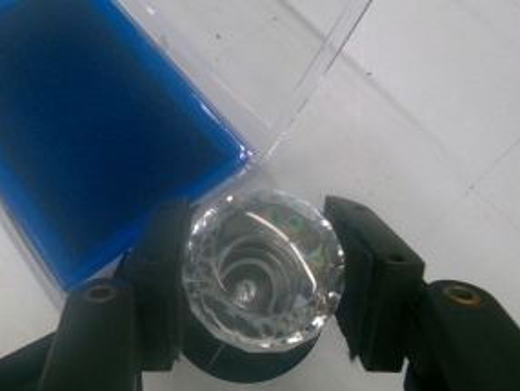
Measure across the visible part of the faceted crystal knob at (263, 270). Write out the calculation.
Real size ≈ 3.4 cm
Opposite edges: (263, 191), (263, 350)
Apparent size = 350 − 191 = 159 px
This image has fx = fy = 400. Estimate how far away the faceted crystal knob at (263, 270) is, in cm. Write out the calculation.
Distance = focal length × real size ÷ apparent size = 400 × 3.4 ÷ 159 = 8.6 cm
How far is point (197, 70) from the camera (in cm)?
18.2
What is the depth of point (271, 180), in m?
0.165
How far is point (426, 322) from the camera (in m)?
0.068
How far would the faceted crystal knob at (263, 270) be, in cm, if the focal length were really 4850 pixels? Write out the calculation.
Distance = focal length × real size ÷ apparent size = 4850 × 3.4 ÷ 159 = 103.7 cm
